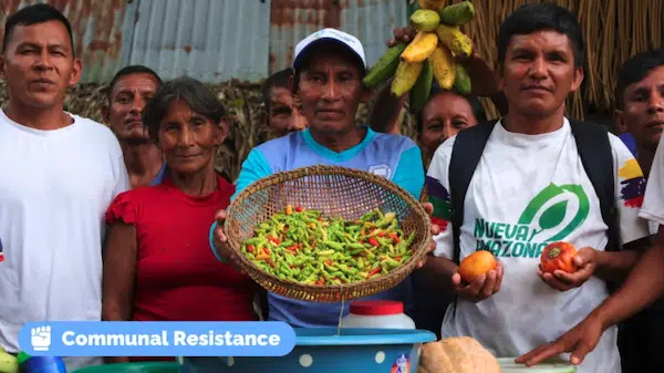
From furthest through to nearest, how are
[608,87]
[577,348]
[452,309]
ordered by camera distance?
[608,87] → [452,309] → [577,348]

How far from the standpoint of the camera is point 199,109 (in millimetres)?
3467

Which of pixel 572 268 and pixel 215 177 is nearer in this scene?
pixel 572 268

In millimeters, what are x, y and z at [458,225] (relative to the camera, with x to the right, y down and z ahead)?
(435, 133, 3033)

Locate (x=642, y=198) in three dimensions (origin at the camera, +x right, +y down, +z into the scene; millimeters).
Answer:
(1006, 39, 2861)

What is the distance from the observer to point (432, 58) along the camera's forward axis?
3.36 meters

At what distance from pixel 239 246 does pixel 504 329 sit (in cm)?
92

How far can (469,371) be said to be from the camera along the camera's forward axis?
221 cm

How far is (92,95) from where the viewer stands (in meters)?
5.31

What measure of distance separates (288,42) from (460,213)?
8.85 feet

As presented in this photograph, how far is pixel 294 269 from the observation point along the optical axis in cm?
264

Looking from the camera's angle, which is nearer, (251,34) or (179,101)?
(179,101)

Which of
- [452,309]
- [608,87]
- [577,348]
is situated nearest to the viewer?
[577,348]

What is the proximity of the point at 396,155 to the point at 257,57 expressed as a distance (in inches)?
89.4

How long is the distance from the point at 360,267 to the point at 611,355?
3.04 ft

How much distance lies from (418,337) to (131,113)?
2.62 m

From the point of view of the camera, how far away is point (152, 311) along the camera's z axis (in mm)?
3289

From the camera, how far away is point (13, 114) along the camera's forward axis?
3354 millimetres

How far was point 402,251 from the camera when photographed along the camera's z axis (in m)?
2.74

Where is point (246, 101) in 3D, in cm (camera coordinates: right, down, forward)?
(-51, -51, 525)

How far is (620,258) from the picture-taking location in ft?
9.25

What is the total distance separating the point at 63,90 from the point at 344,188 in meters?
1.20
